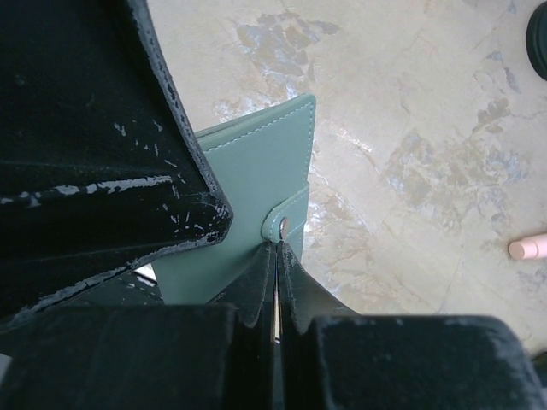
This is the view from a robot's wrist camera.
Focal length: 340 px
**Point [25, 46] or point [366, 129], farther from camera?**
Point [366, 129].

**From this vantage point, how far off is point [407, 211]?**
Approx. 417 millimetres.

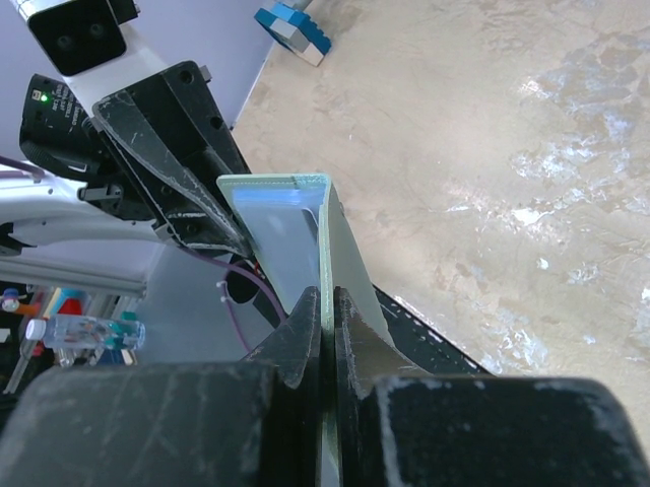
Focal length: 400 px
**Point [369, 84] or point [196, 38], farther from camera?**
Point [196, 38].

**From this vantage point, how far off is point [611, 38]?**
Approx. 352 millimetres.

